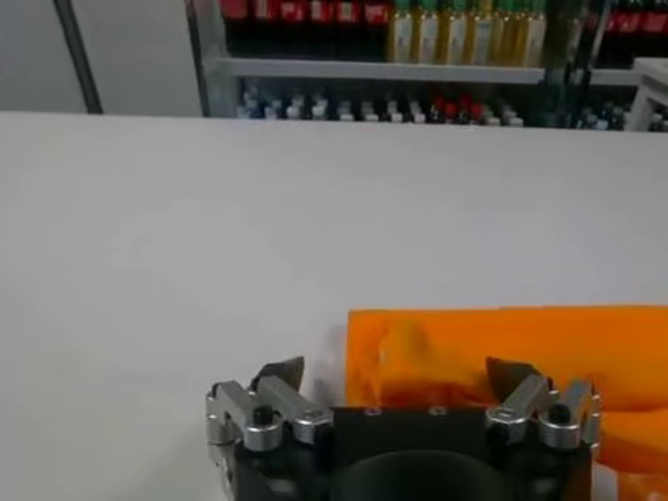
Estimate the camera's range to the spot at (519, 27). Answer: roughly 1147 mm
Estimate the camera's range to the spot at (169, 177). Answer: roughly 453 mm
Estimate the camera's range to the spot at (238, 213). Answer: roughly 396 mm
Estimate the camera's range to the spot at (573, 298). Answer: roughly 298 mm
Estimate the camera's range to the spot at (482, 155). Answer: roughly 496 mm
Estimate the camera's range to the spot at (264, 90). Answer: roughly 1462 mm
